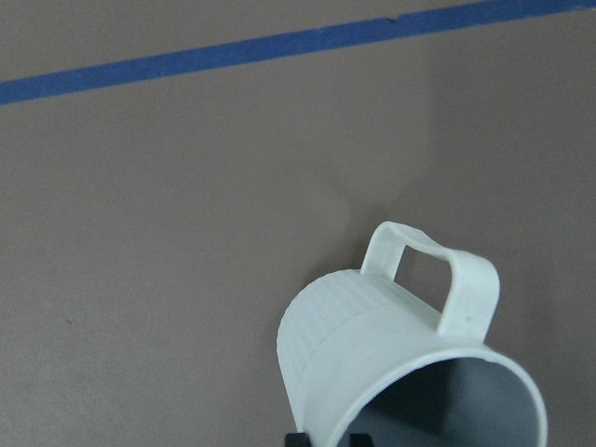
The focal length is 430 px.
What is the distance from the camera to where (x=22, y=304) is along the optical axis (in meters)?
0.23

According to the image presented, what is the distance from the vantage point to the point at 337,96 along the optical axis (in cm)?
20.3

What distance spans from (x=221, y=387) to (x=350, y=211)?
12.6 centimetres

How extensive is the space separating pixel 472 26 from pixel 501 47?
17mm

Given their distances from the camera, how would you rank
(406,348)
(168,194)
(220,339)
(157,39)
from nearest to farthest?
(406,348) → (157,39) → (168,194) → (220,339)

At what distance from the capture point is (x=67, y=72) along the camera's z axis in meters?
0.20

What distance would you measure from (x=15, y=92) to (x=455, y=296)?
0.21 m

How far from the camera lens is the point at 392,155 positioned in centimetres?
21.2

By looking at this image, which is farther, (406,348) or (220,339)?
(220,339)

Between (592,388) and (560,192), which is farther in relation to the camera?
(592,388)

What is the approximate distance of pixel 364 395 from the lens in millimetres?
134

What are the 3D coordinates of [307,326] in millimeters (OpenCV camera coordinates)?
(4, 44, 191)

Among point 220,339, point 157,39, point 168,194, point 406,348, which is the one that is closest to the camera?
point 406,348

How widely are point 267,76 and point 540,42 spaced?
0.414 ft

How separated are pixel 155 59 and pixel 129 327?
0.458 ft

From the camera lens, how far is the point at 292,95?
203 millimetres

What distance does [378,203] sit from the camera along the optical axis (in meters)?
0.22

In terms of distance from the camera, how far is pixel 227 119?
20.6 cm

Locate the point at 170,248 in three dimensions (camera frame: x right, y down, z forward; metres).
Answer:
(-0.066, 0.011, 0.224)

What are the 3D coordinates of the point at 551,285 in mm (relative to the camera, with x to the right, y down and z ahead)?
(136, 32, 233)

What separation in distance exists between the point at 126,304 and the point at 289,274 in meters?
0.09

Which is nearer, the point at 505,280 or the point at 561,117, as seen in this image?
the point at 561,117

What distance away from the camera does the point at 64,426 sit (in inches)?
10.02
